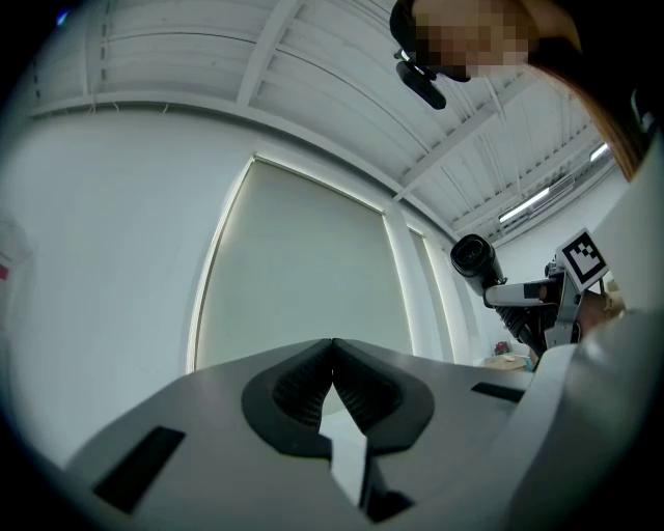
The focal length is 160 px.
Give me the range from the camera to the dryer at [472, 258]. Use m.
0.19 m
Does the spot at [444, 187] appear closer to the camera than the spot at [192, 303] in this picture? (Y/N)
N
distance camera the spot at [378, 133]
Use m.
1.35 m
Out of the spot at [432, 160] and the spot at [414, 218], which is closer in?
The spot at [432, 160]
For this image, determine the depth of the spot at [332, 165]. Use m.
1.48 m
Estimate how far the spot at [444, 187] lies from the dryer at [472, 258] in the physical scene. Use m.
2.68 m
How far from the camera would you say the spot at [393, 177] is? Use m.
1.88 m
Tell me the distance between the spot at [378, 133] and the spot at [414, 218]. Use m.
1.29 m
